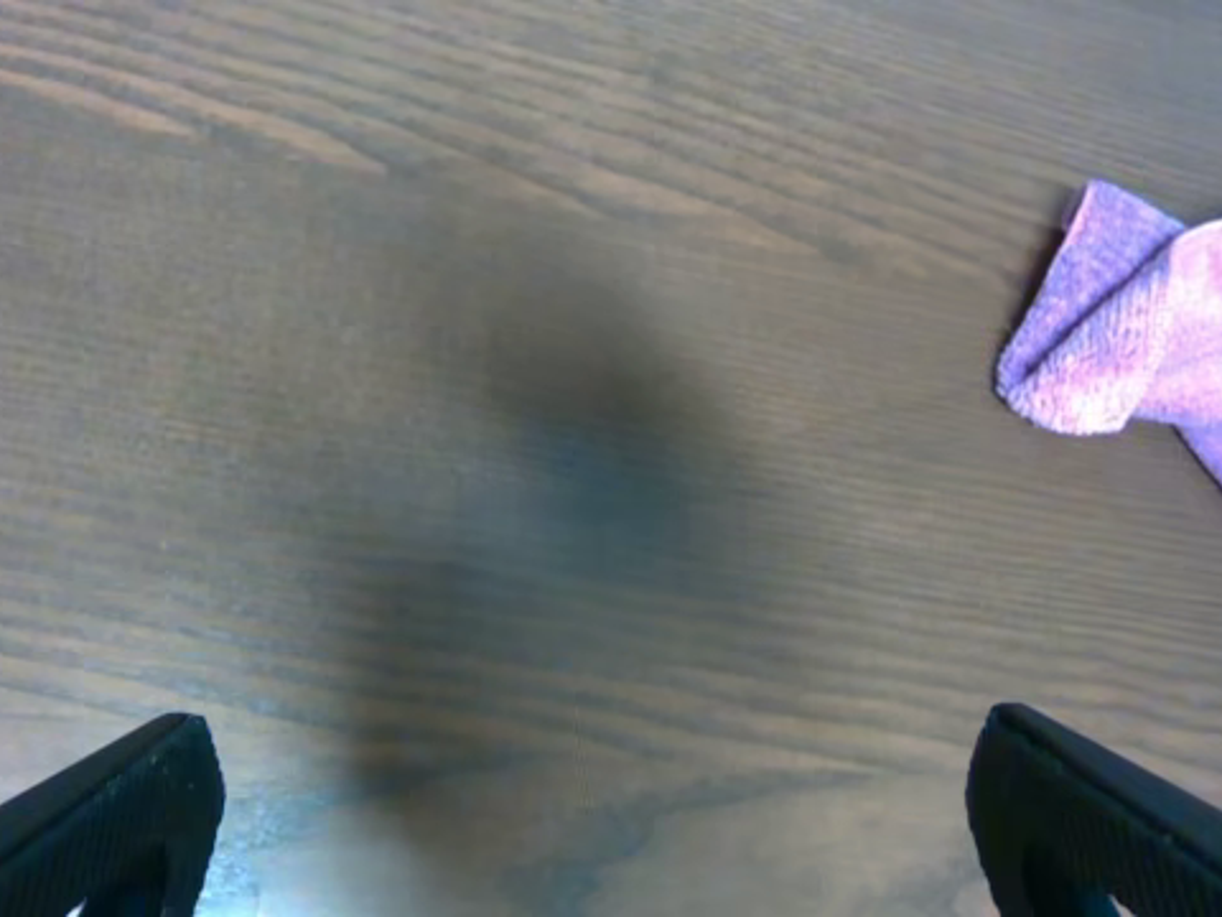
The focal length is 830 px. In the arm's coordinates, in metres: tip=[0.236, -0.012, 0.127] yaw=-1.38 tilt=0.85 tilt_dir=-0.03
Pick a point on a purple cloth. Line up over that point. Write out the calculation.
Purple cloth: at (1202, 329)
Going straight down, the gripper lands at: (449, 766)
Error right in the image: about 0.285 m
Error up in the image: about 0.165 m
Image right, in the arm's axes = (cos(yaw), sin(yaw)) = (cos(-1.38), sin(-1.38)) = (0.190, -0.982)
Image up, in the arm's axes = (-sin(yaw), cos(yaw)) = (0.982, 0.190)
Move = error right * image right + error up * image up = 0.285 * (0.190, -0.982) + 0.165 * (0.982, 0.190) = (0.216, -0.249) m
Target = tip + move = (0.236, -0.012) + (0.216, -0.249) = (0.452, -0.261) m
Distance to move = sqrt(0.216^2 + (-0.249)^2) = 0.330 m
Lined up before moving (within 0.02 m)? 0.330 >= 0.02, so no
